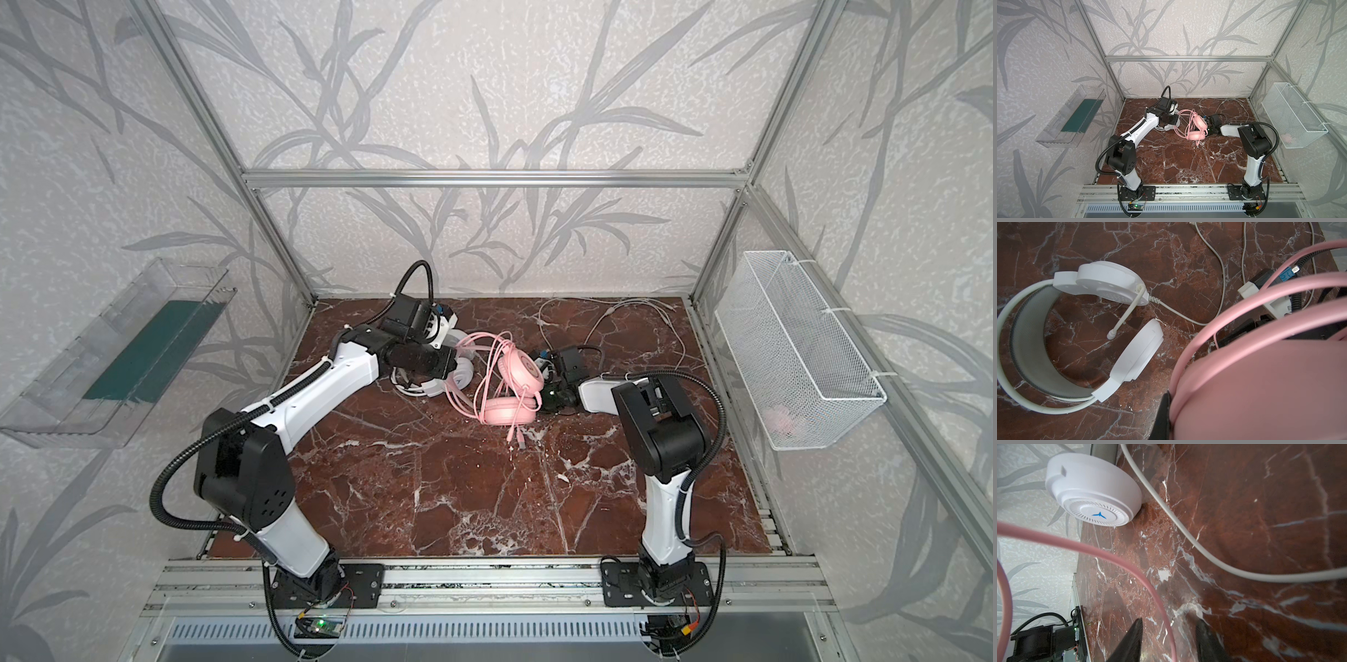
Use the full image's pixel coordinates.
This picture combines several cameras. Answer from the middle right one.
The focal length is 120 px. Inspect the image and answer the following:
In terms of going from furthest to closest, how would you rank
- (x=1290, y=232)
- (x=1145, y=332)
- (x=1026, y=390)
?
(x=1290, y=232) > (x=1026, y=390) > (x=1145, y=332)

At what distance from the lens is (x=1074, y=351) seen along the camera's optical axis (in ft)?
0.704

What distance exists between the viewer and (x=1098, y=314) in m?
0.229

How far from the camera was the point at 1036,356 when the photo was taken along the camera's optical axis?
0.184m

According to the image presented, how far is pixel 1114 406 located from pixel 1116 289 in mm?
189

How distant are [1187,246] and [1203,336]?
0.284 meters

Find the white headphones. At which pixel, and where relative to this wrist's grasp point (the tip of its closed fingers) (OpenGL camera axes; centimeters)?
(1117, 283), offset (-6.3, 10.3, -5.2)

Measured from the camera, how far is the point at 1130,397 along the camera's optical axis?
0.743 ft

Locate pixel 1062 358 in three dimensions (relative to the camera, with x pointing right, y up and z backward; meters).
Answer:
(-0.186, -0.045, -0.210)

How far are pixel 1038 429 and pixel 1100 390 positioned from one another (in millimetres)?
135

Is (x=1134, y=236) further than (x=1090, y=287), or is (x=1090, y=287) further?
(x=1134, y=236)

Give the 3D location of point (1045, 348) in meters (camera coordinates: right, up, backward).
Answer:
(-0.209, -0.028, -0.203)

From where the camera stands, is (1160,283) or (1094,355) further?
(1160,283)

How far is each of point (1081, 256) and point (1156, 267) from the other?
14.3 cm

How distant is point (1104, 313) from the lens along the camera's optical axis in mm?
231

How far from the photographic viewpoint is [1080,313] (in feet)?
0.729

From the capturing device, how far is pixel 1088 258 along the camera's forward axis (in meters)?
0.235

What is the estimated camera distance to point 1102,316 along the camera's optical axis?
0.230 metres
